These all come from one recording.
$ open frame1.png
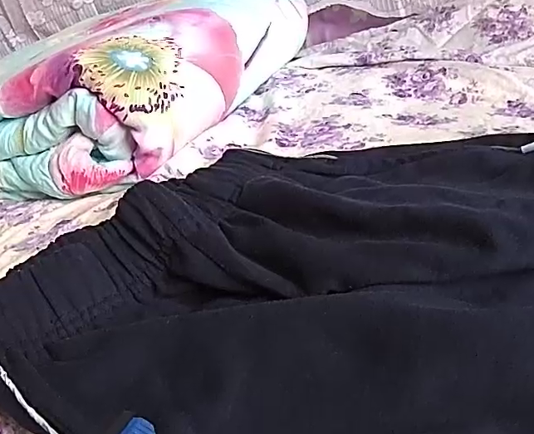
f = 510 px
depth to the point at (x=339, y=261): 225 millimetres.
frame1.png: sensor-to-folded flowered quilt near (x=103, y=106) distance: 360 millimetres.
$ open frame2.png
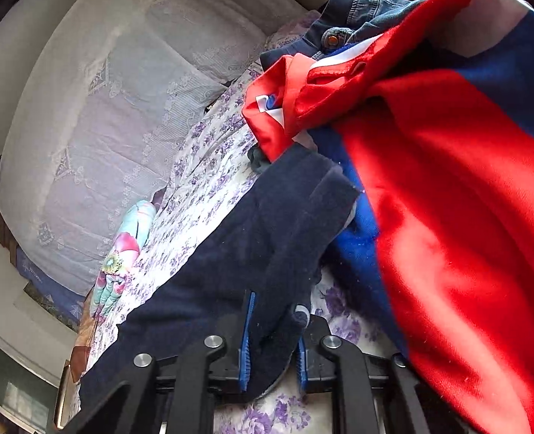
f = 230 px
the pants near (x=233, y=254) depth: 173 millimetres.
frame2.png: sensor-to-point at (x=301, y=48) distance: 288 millimetres.
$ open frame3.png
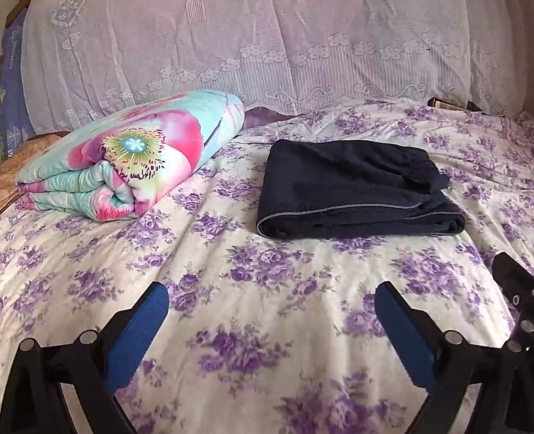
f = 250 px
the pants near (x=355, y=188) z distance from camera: 299 millimetres.
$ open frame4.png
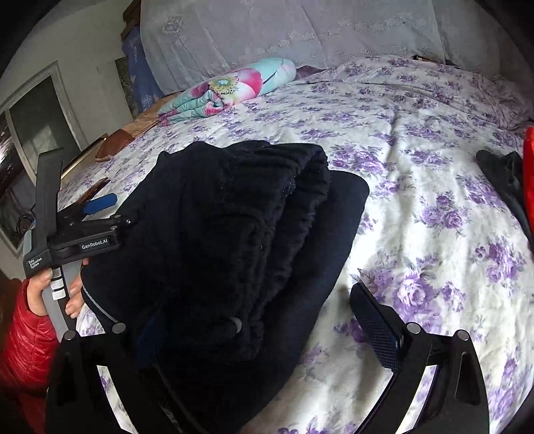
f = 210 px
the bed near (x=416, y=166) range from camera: 174 millimetres.
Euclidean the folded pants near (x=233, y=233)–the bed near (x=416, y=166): 208 millimetres.
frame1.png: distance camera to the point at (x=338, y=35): 676 millimetres.
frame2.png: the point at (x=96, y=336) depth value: 669 millimetres.
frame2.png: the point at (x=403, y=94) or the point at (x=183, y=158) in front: The point at (x=403, y=94).
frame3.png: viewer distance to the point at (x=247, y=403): 124 millimetres.
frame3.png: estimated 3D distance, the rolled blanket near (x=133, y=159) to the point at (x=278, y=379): 277 millimetres.
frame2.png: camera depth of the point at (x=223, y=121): 683 millimetres.
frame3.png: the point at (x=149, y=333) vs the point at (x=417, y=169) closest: The point at (x=149, y=333).
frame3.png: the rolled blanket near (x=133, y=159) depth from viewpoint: 272 millimetres.
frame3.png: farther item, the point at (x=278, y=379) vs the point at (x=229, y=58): The point at (x=229, y=58).
